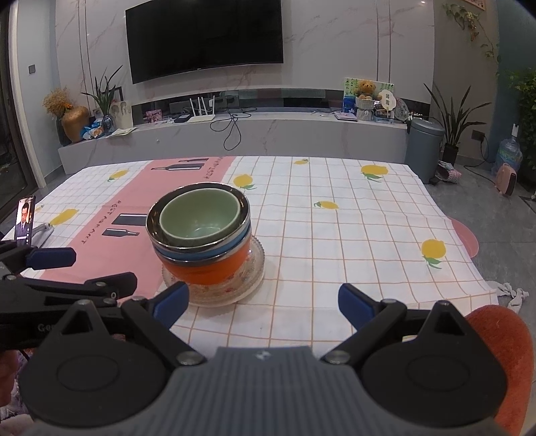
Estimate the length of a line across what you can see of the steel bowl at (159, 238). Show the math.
Physical size ≈ 12.7 cm
Opposite edges: (146, 230), (249, 205)
Apparent size = √((249 − 146)² + (230 − 205)²) = 106 px
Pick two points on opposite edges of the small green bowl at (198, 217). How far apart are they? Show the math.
Physical size ≈ 9.9 cm
Opposite edges: (161, 229), (239, 203)
Apparent size = √((239 − 161)² + (229 − 203)²) = 82 px
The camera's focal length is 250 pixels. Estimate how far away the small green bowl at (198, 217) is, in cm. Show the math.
Distance from the camera = focal length × physical size ÷ apparent size = 250 × 9.9 ÷ 82 = 30.2 cm
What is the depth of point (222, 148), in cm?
174.9
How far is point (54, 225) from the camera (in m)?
0.51
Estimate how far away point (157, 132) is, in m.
1.73
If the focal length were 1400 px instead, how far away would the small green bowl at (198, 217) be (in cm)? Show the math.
Distance from the camera = focal length × physical size ÷ apparent size = 1400 × 9.9 ÷ 82 = 169.0 cm
